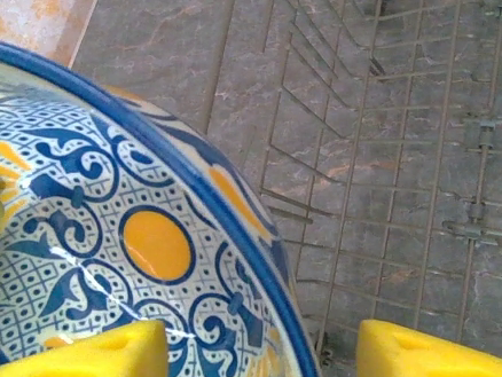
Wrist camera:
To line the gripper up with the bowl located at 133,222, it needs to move 0.04 meters to the left.
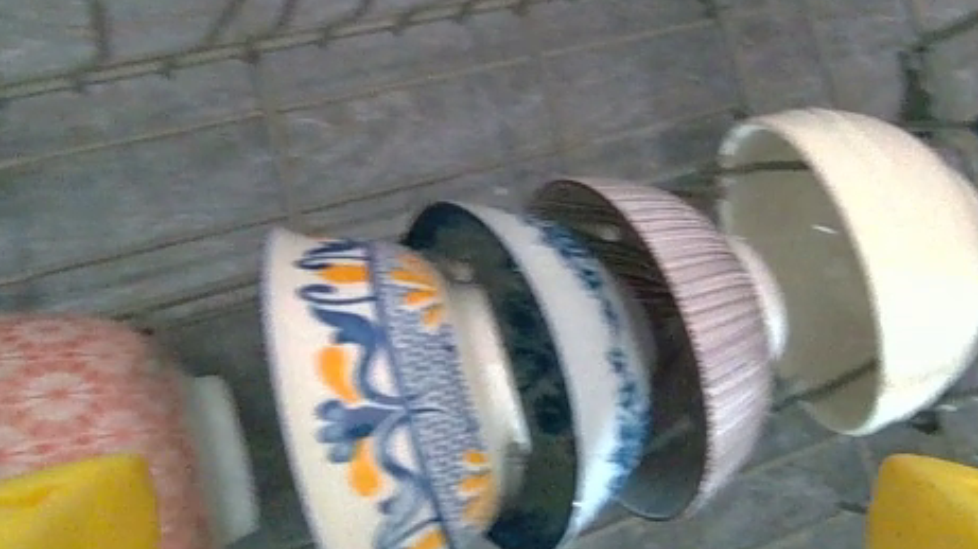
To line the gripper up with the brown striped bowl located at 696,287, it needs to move 0.05 meters to the right.
